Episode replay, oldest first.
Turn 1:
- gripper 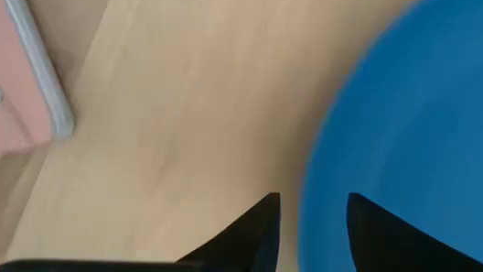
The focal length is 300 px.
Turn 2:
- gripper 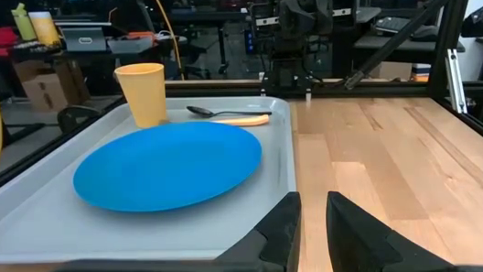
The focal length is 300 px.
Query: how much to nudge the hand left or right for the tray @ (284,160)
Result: left: 12 mm
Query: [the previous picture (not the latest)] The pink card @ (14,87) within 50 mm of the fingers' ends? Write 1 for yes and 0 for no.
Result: 0
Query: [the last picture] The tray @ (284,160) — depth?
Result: 424 mm
